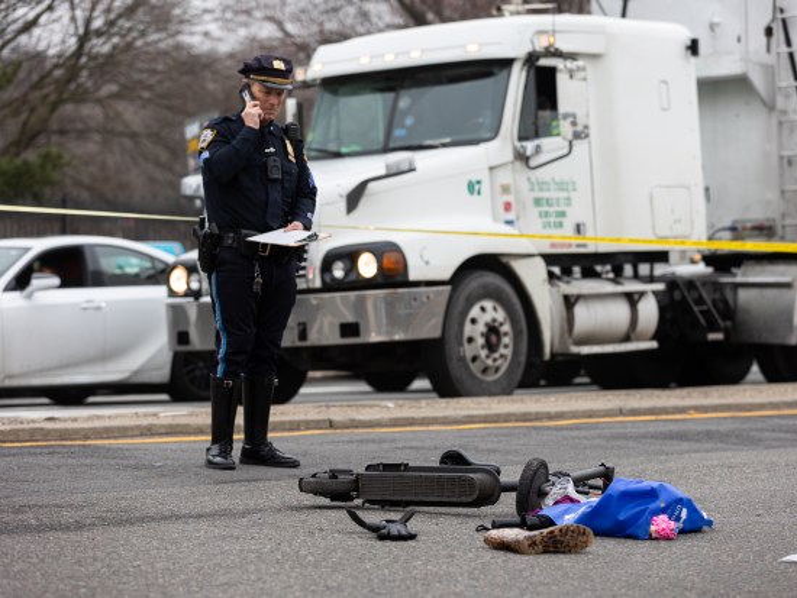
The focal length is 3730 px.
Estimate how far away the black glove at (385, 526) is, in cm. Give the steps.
Opposite edges: (346, 512), (414, 515)
Real span ≈ 25.5 cm
Span in the image = sqrt((414 - 346)^2 + (515 - 512)^2) = 68 px
Depth = focal length * real span / span in the image = 3730 * 25.5 / 68 = 1398.8 cm
